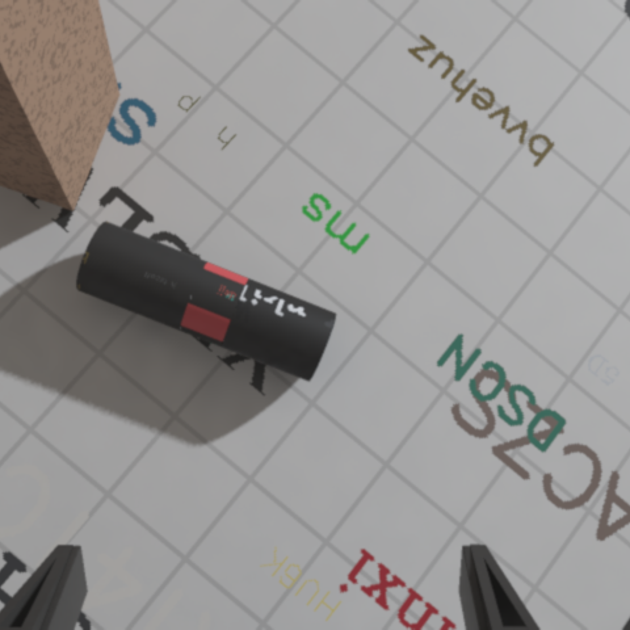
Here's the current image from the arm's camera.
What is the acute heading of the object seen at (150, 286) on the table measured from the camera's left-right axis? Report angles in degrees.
21
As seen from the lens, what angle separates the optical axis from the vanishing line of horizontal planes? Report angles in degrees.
78
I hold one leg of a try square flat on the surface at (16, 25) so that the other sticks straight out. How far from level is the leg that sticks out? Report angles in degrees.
0
